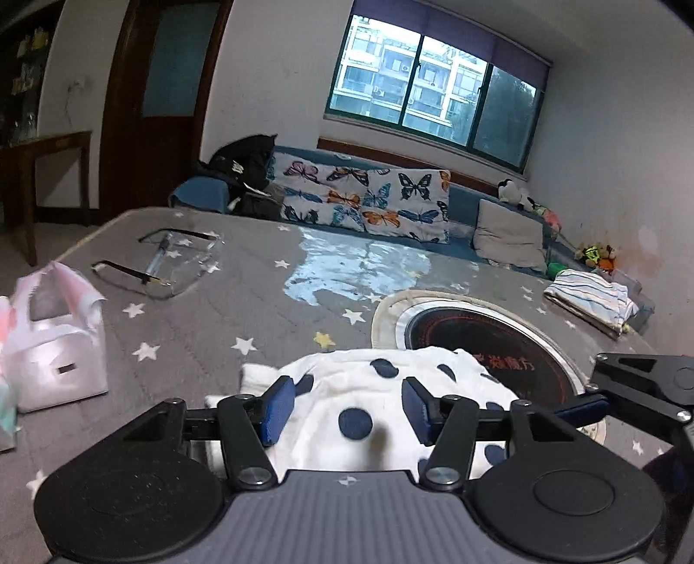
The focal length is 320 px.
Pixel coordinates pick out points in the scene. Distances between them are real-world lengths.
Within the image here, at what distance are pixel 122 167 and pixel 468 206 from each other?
2.597 metres

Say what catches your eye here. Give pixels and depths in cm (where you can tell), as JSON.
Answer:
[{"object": "grey star-patterned table", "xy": [243, 313], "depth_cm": 31.4}, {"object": "folded striped garment", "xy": [590, 300], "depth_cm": 54.4}, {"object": "round black cooktop", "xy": [477, 343], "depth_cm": 37.3}, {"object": "pink-white plastic bag", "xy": [57, 347]}]

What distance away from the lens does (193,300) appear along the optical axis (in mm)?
311

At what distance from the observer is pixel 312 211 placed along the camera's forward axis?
1.675 m

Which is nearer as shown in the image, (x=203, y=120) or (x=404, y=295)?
(x=404, y=295)

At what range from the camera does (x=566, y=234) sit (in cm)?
219.1

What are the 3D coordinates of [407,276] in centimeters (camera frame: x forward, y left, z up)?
(49.4, -8.7, 4.5)

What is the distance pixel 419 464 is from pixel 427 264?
0.444 meters

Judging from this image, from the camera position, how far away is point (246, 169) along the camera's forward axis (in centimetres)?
145.9

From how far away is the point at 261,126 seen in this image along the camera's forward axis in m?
1.803

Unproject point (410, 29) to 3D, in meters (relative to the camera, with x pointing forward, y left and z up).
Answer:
(1.966, -0.500, 2.338)

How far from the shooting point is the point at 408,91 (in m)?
2.349

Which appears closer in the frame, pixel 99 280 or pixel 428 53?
pixel 99 280

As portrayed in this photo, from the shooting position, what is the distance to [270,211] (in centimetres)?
145.4

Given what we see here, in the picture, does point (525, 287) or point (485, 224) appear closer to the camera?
point (525, 287)

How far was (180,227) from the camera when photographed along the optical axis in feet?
1.530

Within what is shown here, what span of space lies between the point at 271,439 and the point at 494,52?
3389 millimetres

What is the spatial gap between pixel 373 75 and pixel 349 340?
2784 mm
